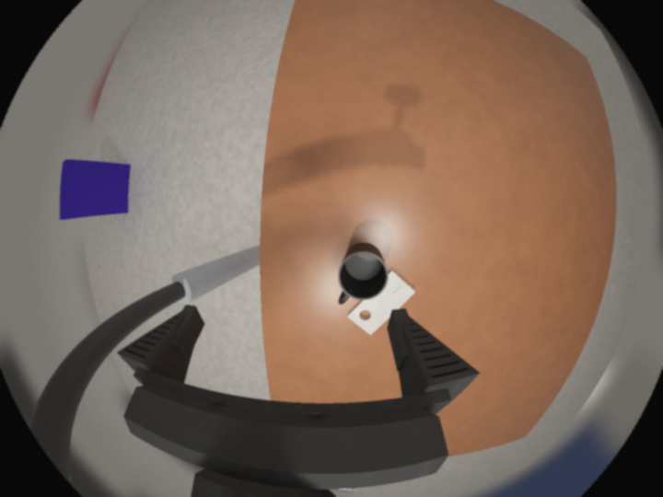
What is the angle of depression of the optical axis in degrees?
77°
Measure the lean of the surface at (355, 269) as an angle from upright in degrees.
90°
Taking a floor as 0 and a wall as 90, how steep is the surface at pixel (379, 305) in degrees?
0°
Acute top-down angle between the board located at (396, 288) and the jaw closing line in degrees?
50°
